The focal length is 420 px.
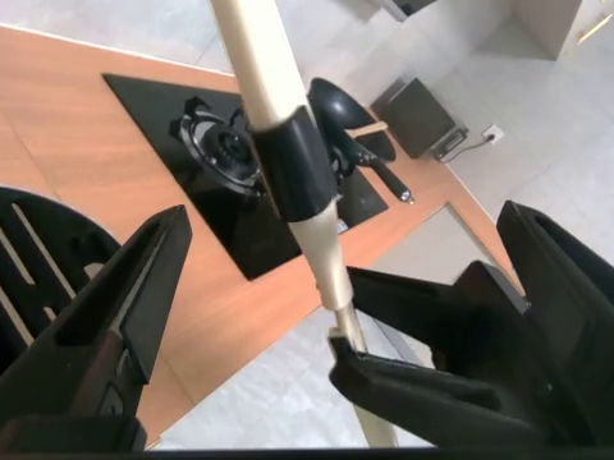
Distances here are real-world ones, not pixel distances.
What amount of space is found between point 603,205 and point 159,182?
1970 millimetres

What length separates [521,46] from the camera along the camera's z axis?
74.95 inches

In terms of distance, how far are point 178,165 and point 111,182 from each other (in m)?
0.14

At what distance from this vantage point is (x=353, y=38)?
50.55 inches

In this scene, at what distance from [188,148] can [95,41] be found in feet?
0.80

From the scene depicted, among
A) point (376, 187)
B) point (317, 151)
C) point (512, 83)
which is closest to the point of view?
point (317, 151)

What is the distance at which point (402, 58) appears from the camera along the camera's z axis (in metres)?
1.59

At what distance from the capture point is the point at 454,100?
6.603 ft

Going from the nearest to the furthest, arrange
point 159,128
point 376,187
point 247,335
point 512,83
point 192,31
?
point 247,335 < point 159,128 < point 192,31 < point 376,187 < point 512,83

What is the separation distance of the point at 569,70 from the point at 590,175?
0.49 metres

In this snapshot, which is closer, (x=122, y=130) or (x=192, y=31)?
(x=122, y=130)

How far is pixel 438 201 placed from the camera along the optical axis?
1596 mm

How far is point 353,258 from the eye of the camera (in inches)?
36.57

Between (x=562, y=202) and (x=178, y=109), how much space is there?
6.068 ft

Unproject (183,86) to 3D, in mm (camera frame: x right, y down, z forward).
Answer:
(-245, -287, 826)

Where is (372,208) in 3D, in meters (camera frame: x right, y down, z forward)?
(0.185, -0.059, 1.156)

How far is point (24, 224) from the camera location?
0.21 metres

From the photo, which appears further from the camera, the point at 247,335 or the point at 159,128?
the point at 159,128

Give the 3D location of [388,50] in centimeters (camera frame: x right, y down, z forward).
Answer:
(28.9, -63.9, 146.0)

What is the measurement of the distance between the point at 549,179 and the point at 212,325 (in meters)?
1.93

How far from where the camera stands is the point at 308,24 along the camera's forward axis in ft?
3.51

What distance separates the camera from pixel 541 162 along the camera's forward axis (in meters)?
1.93
